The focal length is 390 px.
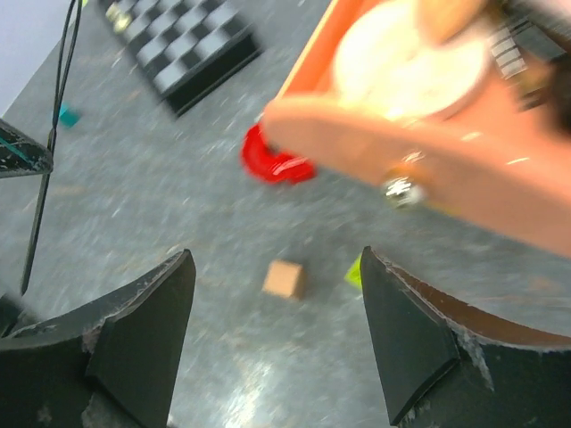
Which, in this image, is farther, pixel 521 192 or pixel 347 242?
pixel 347 242

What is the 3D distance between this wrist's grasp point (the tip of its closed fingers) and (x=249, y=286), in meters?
0.267

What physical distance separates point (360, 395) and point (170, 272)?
0.279 m

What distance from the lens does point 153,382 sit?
0.100 m

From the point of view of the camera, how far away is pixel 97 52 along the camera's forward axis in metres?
0.667

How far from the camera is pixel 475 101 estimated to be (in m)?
0.217

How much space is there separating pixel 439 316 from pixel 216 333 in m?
0.347

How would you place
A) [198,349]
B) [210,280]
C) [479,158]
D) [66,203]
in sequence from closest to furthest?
[479,158]
[198,349]
[210,280]
[66,203]

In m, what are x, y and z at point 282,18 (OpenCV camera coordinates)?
(-0.005, -0.281, 0.553)

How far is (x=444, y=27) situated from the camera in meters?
0.210

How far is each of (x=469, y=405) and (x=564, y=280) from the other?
32.8cm

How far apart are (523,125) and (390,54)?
8.5cm

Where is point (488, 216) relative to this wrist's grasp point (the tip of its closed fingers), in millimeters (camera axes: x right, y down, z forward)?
(101, -16, 37)

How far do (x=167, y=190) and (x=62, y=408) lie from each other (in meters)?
0.453

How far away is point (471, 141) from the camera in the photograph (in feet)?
0.471

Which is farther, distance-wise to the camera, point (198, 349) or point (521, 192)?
point (198, 349)

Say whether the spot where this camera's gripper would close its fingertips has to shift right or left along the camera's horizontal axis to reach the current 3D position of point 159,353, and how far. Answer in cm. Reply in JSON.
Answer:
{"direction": "left", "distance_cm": 3.1}

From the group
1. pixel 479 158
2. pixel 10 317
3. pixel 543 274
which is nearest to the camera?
pixel 479 158

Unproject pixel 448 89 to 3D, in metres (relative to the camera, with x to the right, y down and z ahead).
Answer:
(0.090, -0.069, 0.214)

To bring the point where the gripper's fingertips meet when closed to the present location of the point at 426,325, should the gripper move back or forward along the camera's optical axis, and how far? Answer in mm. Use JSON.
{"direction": "back", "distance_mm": 66}

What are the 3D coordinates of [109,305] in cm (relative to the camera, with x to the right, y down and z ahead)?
(-4.2, 2.2, 9.0)

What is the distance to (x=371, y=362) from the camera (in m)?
0.343

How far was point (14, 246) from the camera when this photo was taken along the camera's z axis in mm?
542

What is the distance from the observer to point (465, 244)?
1.175 feet

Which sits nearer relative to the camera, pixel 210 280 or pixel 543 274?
pixel 543 274

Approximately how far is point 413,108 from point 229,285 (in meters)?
0.274

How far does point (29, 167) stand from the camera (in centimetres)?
20.0
